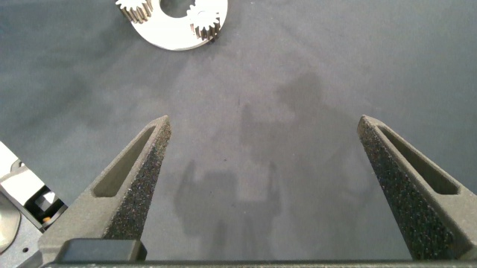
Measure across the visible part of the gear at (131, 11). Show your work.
Actual size ~ 3.7 cm
Edges: (121, 11), (150, 11)
Size in the image = 150 - 121 = 29 px
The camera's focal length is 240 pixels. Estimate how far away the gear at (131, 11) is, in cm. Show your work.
Distance from the camera = focal length * actual size / size in the image = 240 * 3.7 / 29 = 30.6 cm
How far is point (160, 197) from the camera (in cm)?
30.3
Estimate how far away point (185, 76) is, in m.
0.328
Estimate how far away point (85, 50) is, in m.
0.323
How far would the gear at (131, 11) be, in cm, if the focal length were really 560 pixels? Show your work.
Distance from the camera = focal length * actual size / size in the image = 560 * 3.7 / 29 = 71.4 cm
